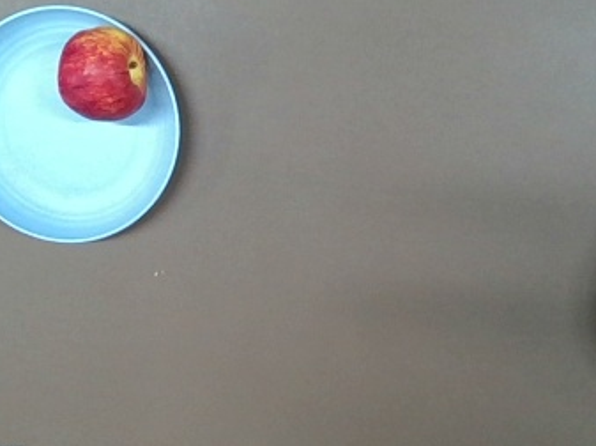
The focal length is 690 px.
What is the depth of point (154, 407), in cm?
65.3
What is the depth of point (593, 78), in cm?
58.2
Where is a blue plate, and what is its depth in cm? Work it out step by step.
Position in the image: (61, 174)
Opposite edges: (64, 6), (64, 241)
Size in pixels = 241 − 6 = 235 px
Actual size ≈ 20.0 cm
Depth = focal length × actual size ÷ size in pixels = 690 × 20.0 ÷ 235 = 58.7 cm
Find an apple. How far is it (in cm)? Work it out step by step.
Position in the image: (103, 80)
Opposite edges: (102, 27), (102, 119)
Size in pixels = 119 − 27 = 92 px
Actual size ≈ 7.0 cm
Depth = focal length × actual size ÷ size in pixels = 690 × 7.0 ÷ 92 = 52.5 cm
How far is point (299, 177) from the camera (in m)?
0.606
